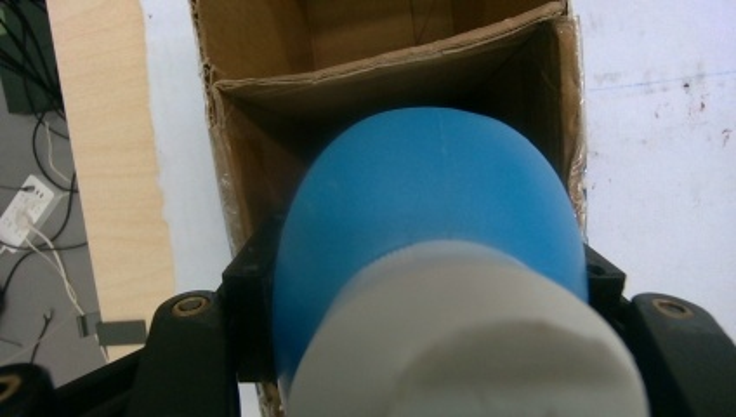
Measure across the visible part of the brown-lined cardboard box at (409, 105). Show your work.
Physical span ≈ 9.9 cm
Endpoints: (210, 124), (578, 89)
Span in pixels = √((578 - 210)² + (124 - 89)²) = 370 px
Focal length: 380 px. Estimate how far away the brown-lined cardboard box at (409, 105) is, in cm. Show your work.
Depth = focal length × physical span / span in pixels = 380 × 9.9 / 370 = 10.2 cm
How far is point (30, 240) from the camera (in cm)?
102.9
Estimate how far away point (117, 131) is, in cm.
30.1
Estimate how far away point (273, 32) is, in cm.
17.2
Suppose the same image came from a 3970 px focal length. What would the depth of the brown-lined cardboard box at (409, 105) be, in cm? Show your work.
Depth = focal length × physical span / span in pixels = 3970 × 9.9 / 370 = 106.2 cm
